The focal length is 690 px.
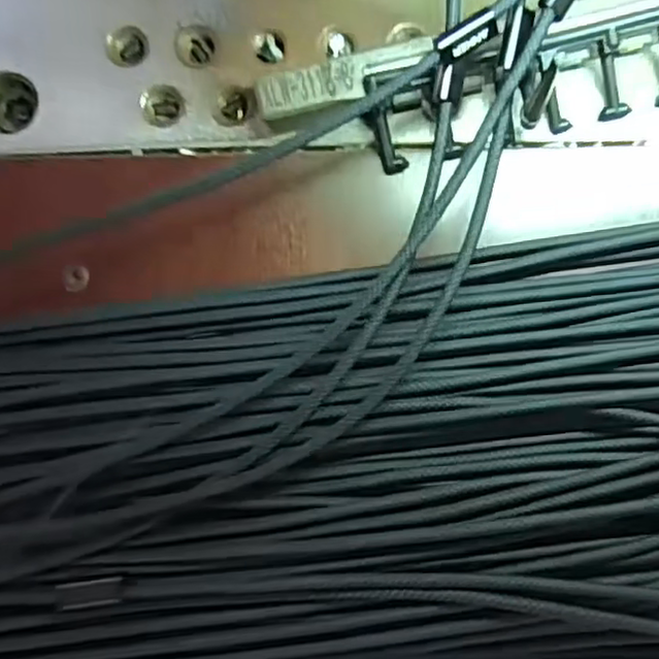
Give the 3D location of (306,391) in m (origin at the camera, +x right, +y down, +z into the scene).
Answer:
(-0.005, 0.019, 0.220)

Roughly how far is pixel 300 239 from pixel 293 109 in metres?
0.04

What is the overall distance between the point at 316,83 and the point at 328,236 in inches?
2.06

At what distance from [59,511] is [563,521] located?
6.21 inches

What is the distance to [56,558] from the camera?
23.3cm

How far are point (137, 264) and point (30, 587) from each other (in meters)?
0.11

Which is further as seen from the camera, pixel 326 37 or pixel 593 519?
pixel 326 37

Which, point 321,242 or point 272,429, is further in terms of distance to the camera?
point 321,242

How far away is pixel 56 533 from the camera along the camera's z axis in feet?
0.76

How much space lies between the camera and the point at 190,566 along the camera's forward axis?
232 millimetres

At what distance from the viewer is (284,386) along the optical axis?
21.9 centimetres

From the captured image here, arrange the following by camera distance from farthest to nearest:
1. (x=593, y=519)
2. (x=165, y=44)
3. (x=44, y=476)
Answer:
(x=165, y=44), (x=44, y=476), (x=593, y=519)

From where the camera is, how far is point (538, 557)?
214 millimetres

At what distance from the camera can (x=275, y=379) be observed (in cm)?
21.8

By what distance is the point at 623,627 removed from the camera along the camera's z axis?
20.4cm

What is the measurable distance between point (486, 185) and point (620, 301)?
0.210 feet

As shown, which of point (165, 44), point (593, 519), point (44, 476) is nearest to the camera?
point (593, 519)

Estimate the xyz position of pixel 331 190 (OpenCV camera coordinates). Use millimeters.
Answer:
(3, -50, 249)

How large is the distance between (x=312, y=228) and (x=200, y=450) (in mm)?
85

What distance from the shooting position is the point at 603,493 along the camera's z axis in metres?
0.21

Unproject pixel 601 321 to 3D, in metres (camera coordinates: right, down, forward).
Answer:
(0.094, -0.003, 0.222)

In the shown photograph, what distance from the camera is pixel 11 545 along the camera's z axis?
0.767 ft

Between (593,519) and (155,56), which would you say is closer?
(593,519)
